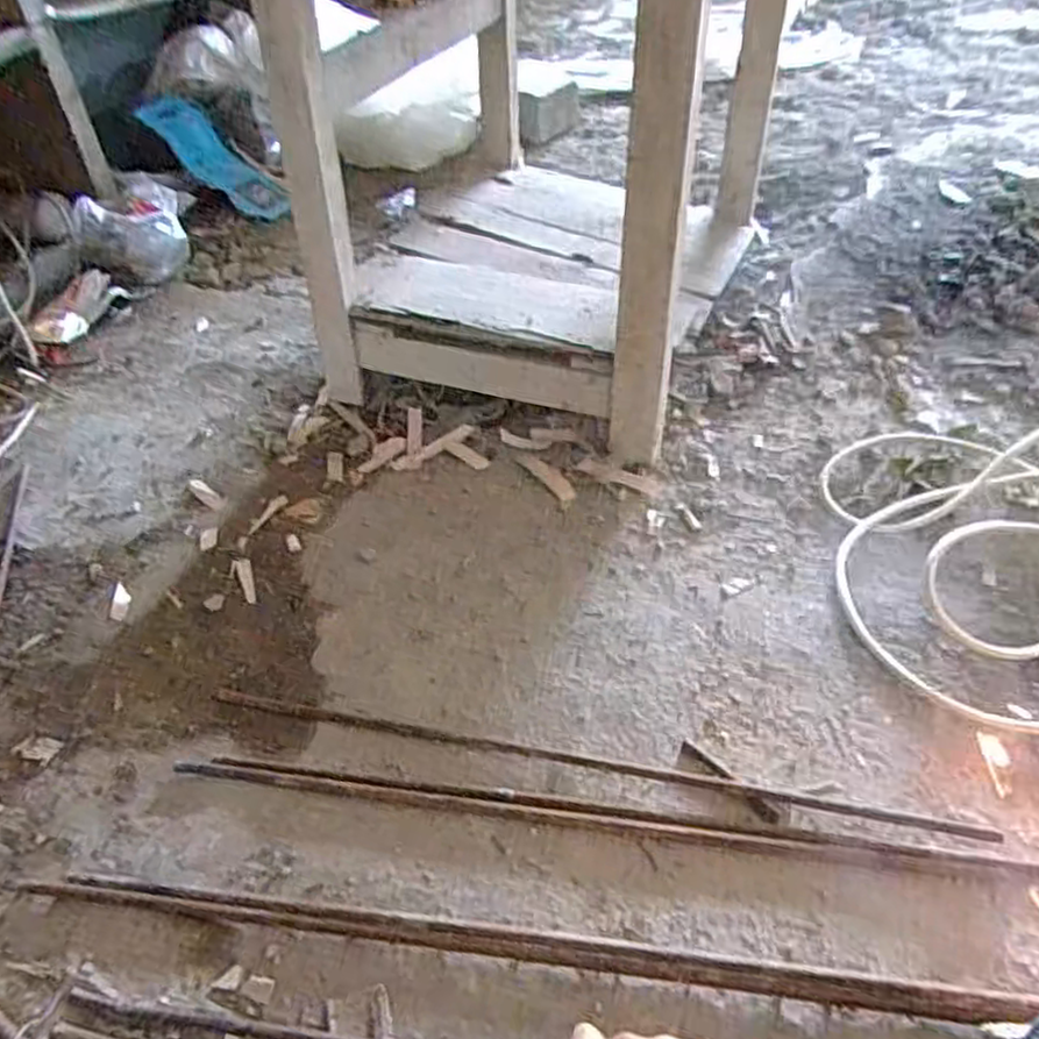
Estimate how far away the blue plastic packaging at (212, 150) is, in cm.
170.6
